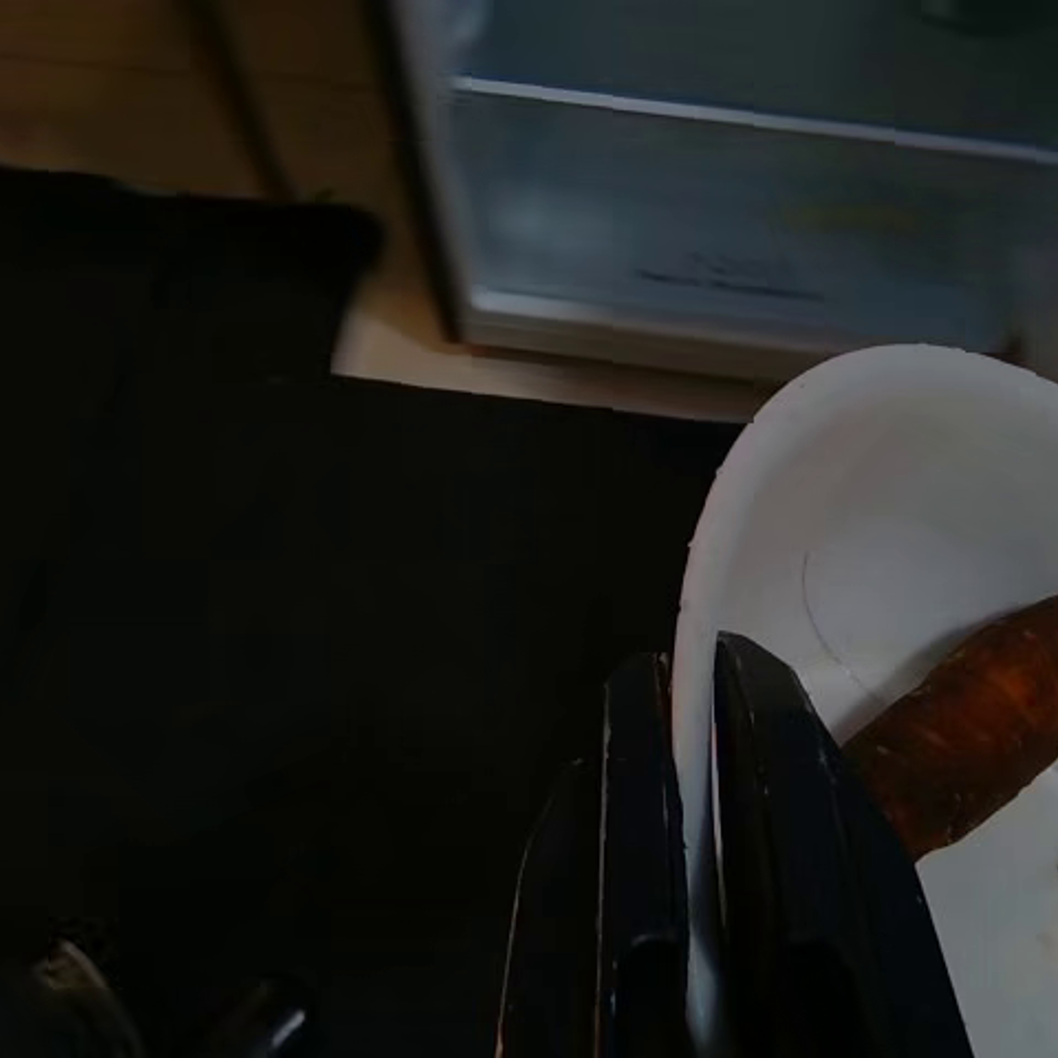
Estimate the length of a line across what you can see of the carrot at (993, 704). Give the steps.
Actual span ~ 2.4 cm
Endpoints: (950, 653), (1047, 768)
Apparent span = sqrt((1047 - 950)**2 + (768 - 653)**2) = 150 px
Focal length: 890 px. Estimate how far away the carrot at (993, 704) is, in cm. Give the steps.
Distance from the camera = focal length * actual span / apparent span = 890 * 2.4 / 150 = 14.2 cm
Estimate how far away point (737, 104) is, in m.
0.590
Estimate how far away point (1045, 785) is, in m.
0.160
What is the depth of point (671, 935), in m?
0.065
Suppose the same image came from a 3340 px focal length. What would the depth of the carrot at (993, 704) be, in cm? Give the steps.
Distance from the camera = focal length * actual span / apparent span = 3340 * 2.4 / 150 = 53.4 cm
